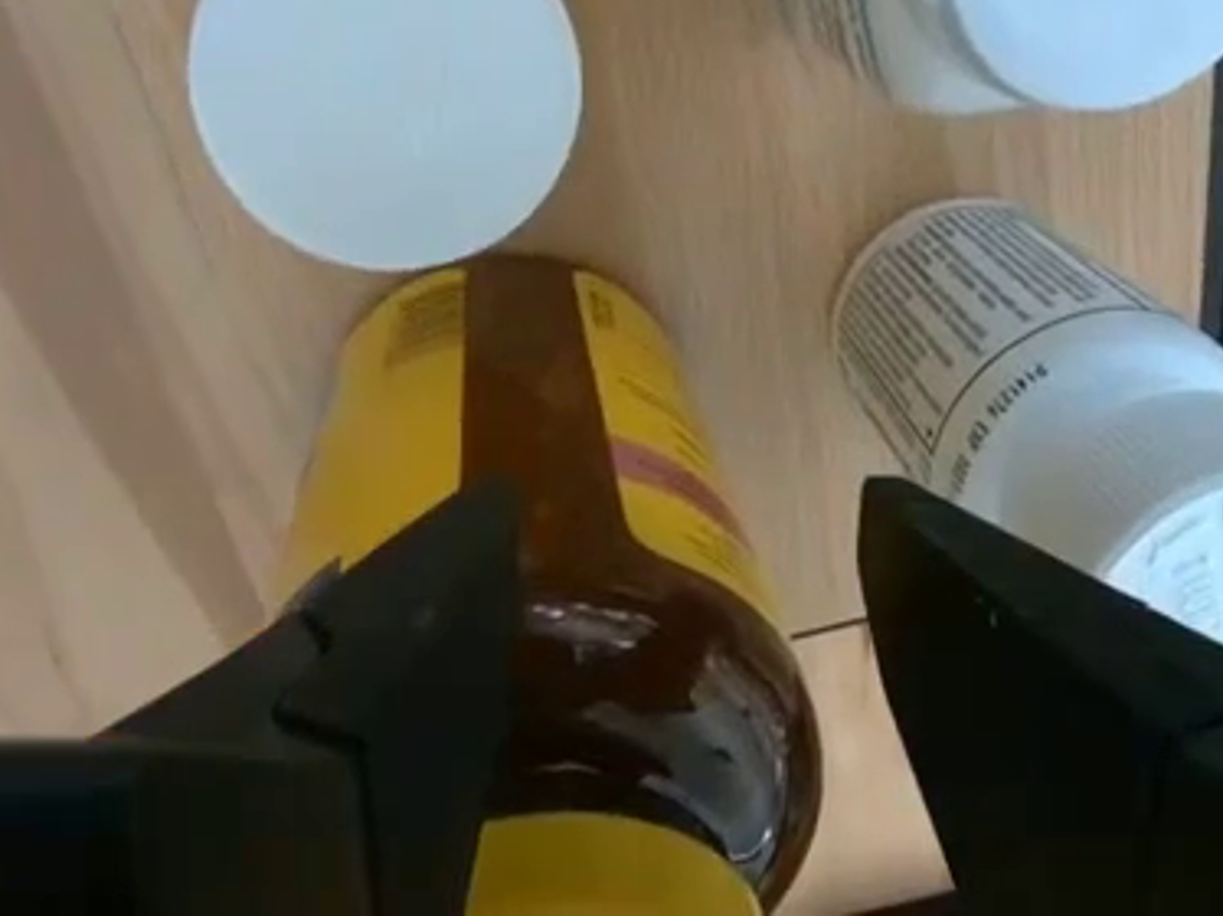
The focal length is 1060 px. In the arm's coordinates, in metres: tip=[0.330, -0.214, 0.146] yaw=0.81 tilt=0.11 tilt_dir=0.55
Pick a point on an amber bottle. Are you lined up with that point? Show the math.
Amber bottle: at (547, 492)
Where the gripper would land: (602, 232)
Error right in the image ≈ -0.015 m
Error up in the image ≈ -0.007 m
Image right, in the arm's axes = (cos(yaw), sin(yaw)) = (cos(0.81), sin(0.81)) = (0.689, 0.724)
Image up, in the arm's axes = (-sin(yaw), cos(yaw)) = (-0.724, 0.689)
Move = error right × image right + error up × image up = -0.015 × (0.689, 0.724) + (-0.007) × (-0.724, 0.689) = (-0.005, -0.016) m
New position = tip + move = (0.330, -0.214) + (-0.005, -0.016) = (0.325, -0.230) m
Length of the move = √((-0.005)² + (-0.016)²) = 0.017 m
Lined up (within 0.02 m)? 0.017 < 0.02, so yes
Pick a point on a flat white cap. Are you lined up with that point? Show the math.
Flat white cap: at (384, 63)
Where the gripper would land: (602, 232)
Error right in the image ≈ -0.032 m
Error up in the image ≈ 0.041 m
Image right, in the arm's axes = (cos(yaw), sin(yaw)) = (cos(0.81), sin(0.81)) = (0.689, 0.724)
Image up, in the arm's axes = (-sin(yaw), cos(yaw)) = (-0.724, 0.689)
Move = error right × image right + error up × image up = -0.032 × (0.689, 0.724) + 0.041 × (-0.724, 0.689) = (-0.052, 0.005) m
New position = tip + move = (0.330, -0.214) + (-0.052, 0.005) = (0.278, -0.209) m
Length of the move = √((-0.052)² + 0.005²) = 0.052 m
Lined up (within 0.02 m)? 0.052 ≥ 0.02, so no
